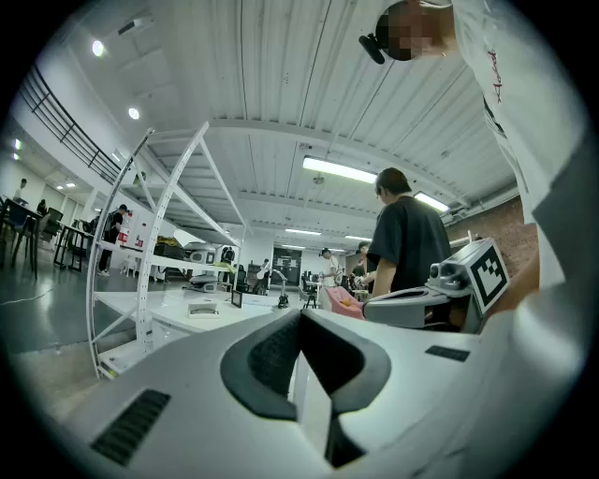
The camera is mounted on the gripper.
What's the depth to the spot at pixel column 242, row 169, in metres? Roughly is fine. 2.51 metres.
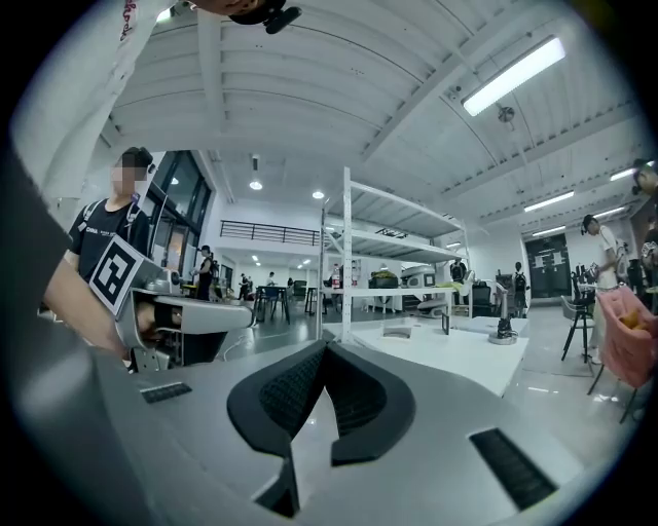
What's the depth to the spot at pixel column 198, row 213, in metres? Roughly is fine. 4.81 metres.
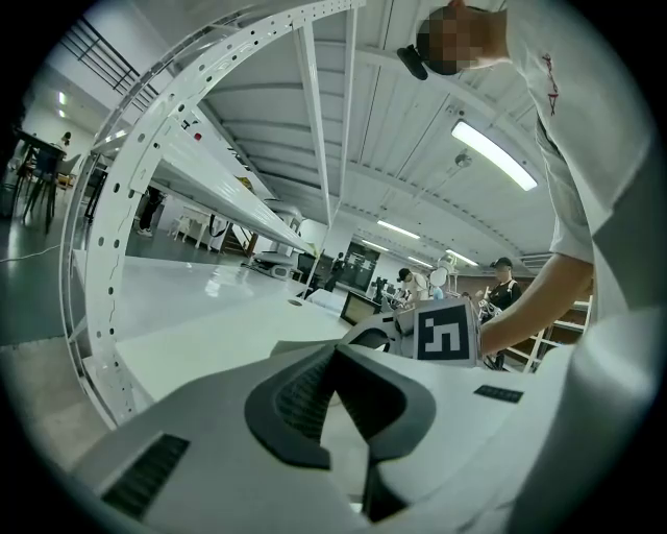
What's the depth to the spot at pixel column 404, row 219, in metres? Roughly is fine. 3.77 metres.
